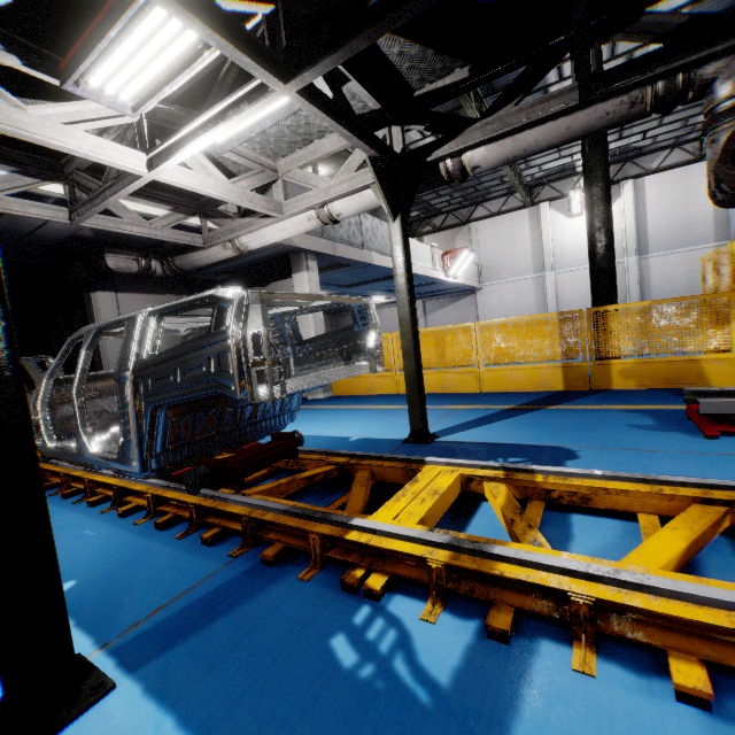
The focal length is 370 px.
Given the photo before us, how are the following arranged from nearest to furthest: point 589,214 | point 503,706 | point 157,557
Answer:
point 503,706 → point 157,557 → point 589,214

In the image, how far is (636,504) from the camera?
7.80ft

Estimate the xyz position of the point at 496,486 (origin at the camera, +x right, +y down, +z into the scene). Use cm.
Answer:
(98, 90, 278)

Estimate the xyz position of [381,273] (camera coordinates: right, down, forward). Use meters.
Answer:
(0.58, -3.77, 14.82)

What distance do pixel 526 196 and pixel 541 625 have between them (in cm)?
2267

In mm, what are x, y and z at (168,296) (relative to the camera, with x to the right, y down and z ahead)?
(-5519, -1956, 10180)

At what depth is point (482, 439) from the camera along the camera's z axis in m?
4.55

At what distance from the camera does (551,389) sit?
7.15 meters

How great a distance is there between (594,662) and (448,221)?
83.3ft

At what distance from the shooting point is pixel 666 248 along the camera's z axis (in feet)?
60.6

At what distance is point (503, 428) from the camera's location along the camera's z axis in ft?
16.1

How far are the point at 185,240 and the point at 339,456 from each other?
4.99m

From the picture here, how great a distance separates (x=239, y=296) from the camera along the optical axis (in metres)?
2.28

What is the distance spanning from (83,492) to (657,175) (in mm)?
25180

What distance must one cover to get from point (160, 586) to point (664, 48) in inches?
224

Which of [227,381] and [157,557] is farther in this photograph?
[157,557]

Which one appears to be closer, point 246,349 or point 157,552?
point 246,349

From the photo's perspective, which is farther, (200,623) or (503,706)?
(200,623)

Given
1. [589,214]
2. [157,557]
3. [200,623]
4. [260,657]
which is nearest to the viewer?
[260,657]

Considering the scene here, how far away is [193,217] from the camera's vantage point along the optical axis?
21.6 ft

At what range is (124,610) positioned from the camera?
2102 mm

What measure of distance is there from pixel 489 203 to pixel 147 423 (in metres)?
24.2

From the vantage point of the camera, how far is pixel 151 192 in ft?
19.5
